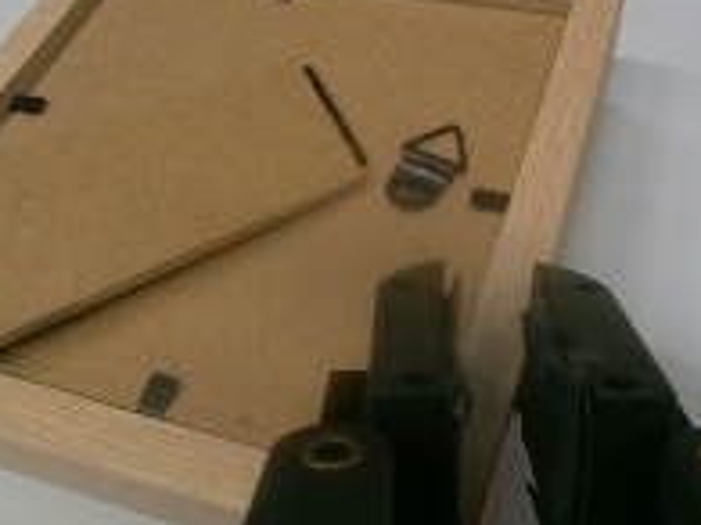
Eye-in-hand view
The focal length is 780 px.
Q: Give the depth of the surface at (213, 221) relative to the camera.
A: 4.9 in
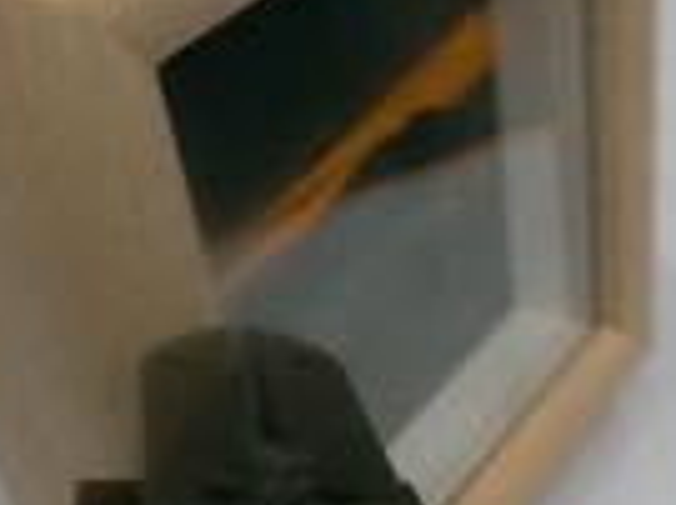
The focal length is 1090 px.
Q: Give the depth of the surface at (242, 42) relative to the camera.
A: 4.6 in
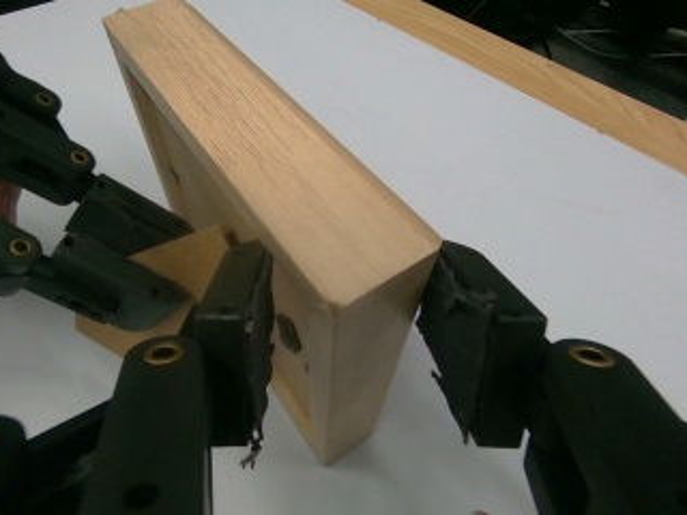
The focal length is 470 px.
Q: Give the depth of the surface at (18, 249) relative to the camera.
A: 4.4 in
